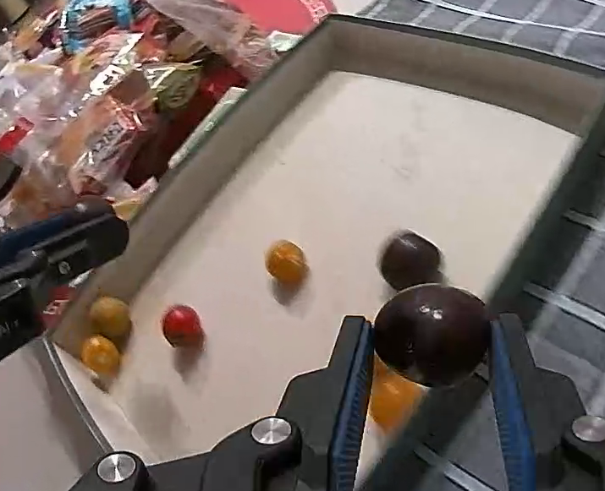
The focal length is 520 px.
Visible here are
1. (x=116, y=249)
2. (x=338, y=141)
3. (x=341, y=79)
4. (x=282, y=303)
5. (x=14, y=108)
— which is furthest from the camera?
(x=14, y=108)

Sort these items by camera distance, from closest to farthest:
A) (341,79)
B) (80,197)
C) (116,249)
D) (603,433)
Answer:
(603,433) < (116,249) < (341,79) < (80,197)

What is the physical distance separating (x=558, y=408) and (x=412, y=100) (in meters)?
0.254

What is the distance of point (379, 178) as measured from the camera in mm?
283

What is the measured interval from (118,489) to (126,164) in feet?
2.068

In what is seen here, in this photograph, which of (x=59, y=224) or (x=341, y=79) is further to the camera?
(x=341, y=79)

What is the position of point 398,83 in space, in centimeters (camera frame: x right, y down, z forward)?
(6.0, -10.4, 31.9)

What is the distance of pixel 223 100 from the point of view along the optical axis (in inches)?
26.77

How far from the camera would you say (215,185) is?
0.342 m

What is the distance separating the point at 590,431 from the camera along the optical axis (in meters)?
0.072

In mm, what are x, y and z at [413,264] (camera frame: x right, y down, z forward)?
(48, 8, 223)

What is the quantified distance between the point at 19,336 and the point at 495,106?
0.859 feet

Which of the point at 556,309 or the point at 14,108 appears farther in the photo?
the point at 14,108

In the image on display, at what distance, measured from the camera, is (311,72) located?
13.99 inches

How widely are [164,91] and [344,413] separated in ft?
2.112

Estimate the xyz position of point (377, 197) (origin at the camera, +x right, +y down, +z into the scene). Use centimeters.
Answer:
(4.0, -2.6, 27.7)

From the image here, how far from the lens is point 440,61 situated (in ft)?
0.975

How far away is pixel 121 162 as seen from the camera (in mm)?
646

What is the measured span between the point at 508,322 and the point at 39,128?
29.07 inches

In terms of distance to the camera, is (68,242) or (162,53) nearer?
(68,242)

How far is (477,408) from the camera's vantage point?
20.0 centimetres

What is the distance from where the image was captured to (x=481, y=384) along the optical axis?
0.204m

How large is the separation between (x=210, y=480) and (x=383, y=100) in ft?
0.926
